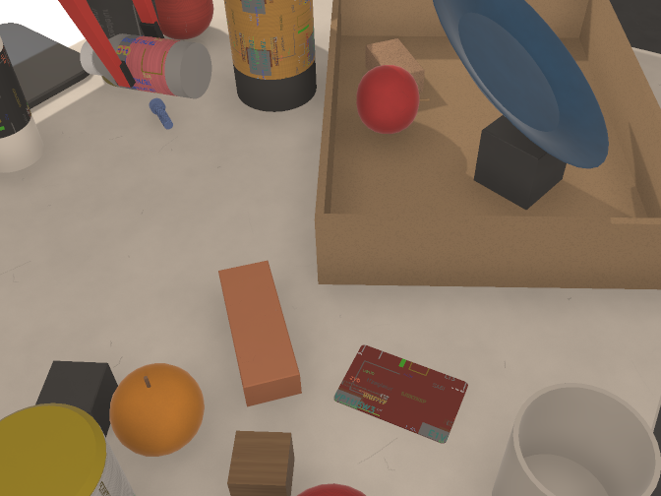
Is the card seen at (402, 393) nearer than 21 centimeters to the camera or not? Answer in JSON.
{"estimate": false}
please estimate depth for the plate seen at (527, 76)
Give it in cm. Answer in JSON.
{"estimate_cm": 62.2}
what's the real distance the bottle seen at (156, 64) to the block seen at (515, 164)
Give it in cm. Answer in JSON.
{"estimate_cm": 31.5}
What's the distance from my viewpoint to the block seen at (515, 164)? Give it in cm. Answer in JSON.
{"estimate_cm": 61.5}
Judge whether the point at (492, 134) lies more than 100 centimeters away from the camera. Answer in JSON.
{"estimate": false}
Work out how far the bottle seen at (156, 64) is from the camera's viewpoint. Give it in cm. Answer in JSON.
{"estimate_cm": 57.5}
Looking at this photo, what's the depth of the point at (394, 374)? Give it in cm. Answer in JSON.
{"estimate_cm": 52.2}
